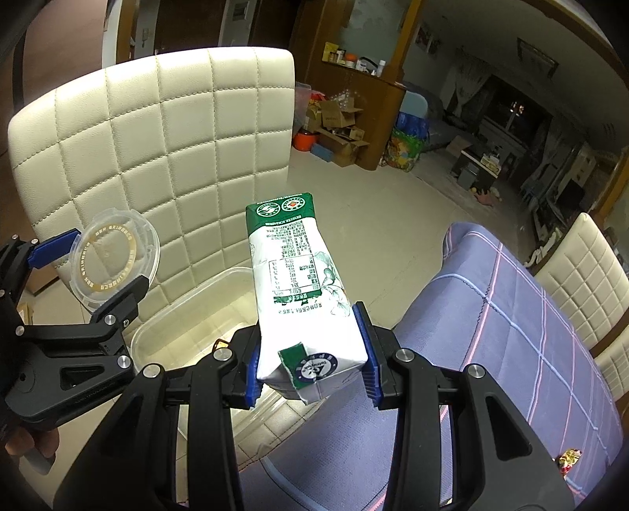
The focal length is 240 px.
(1) What's the range from the camera to the surface at 162,83? Reply in plain English.
Solution: About 7.0 inches from the camera.
(2) Based on this photo, what's the distance between the surface at 300,176 and the surface at 311,442? Reply in plain English.
Solution: The distance is about 71.6 inches.
(3) From this vantage point, how far off is the surface at 300,176? Reply in plain English.
Solution: Depth: 71.4 inches.
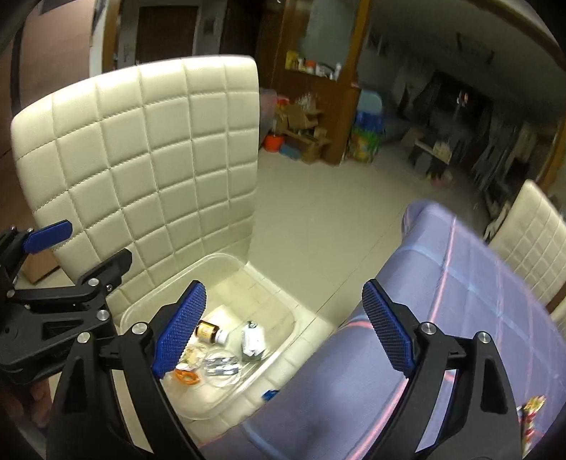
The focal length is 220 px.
(4) What's the range from the camera to the surface at 192,117? Reply in plain English.
Solution: About 10.5 inches from the camera.
(5) Based on this photo, what's the distance between the surface at 446,282 and the surface at 354,100? Reply in plain English.
Solution: The distance is about 78.8 inches.
(6) From this vantage point, how far off is the surface at 431,95? Reply in plain English.
Solution: Depth: 146.2 inches.
